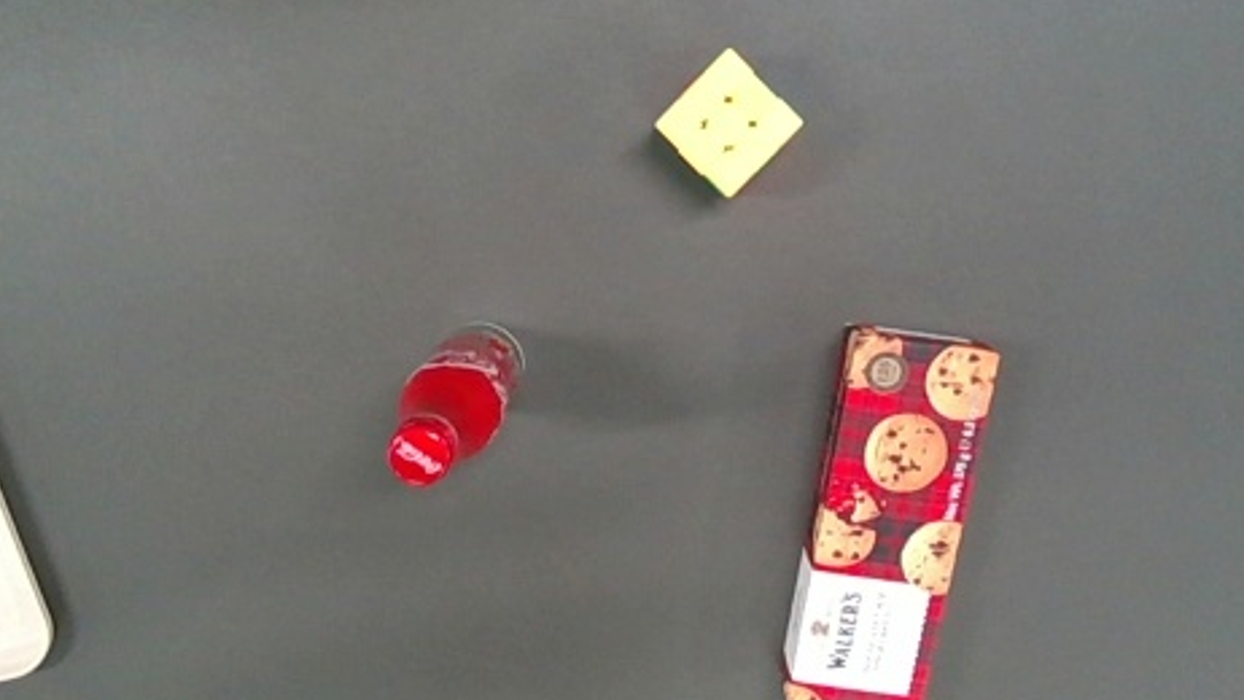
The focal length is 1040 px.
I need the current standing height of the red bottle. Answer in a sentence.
As it sits, the red bottle is 186 mm tall.
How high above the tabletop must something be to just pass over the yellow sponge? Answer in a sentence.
Measured up from the tabletop, the highest point of the yellow sponge is at 56 mm.
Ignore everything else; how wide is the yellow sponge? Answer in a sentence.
The true width of the yellow sponge is 56 mm.
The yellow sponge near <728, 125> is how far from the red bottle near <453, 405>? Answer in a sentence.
Measured point to point, the red bottle near <453, 405> and the yellow sponge near <728, 125> are 206 mm apart.
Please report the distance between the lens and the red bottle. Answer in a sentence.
Measured from the camera, the red bottle is 490 mm away.
